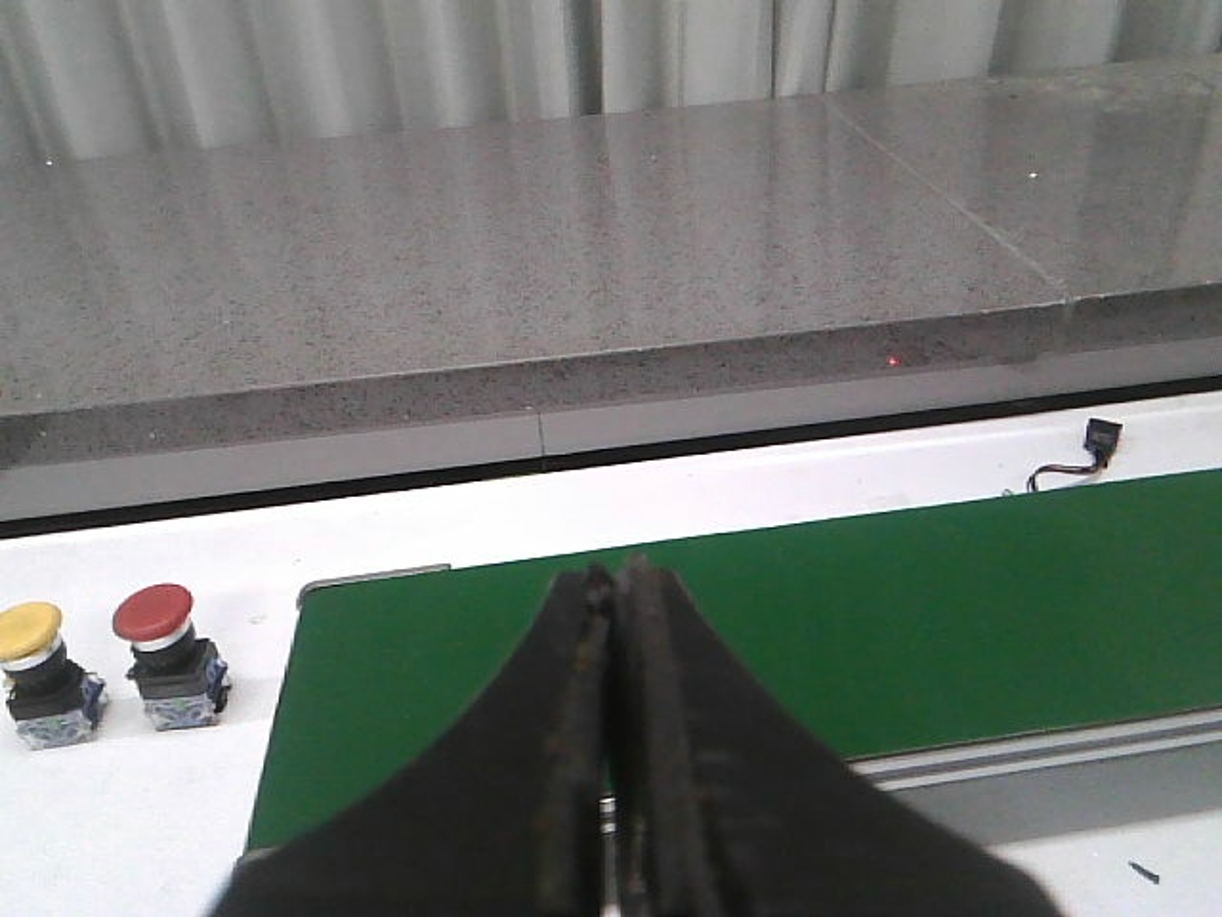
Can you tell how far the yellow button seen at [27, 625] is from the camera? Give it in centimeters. The yellow button seen at [27, 625] sits about 47.0 centimeters away.
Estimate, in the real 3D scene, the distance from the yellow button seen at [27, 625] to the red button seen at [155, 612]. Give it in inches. Somewhere around 2.5 inches.
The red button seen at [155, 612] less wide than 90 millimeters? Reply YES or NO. YES.
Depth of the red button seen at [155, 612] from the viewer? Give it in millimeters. The camera is 472 millimeters from the red button seen at [155, 612].
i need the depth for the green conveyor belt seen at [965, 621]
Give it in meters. The green conveyor belt seen at [965, 621] sits about 0.436 meters away.
